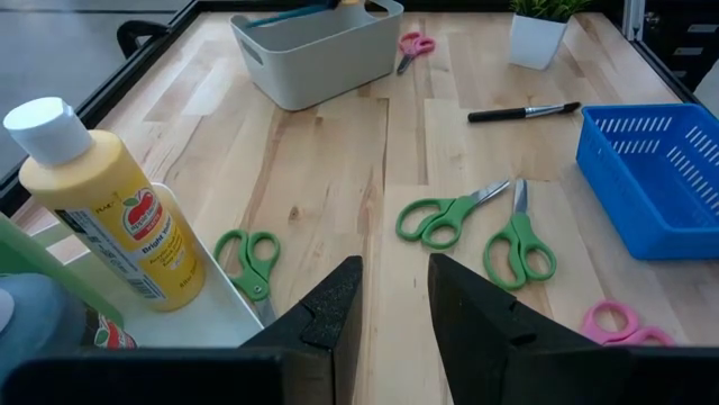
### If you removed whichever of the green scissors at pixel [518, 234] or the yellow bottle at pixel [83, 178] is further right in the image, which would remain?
The yellow bottle

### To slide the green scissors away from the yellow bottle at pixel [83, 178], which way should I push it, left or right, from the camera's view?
Right

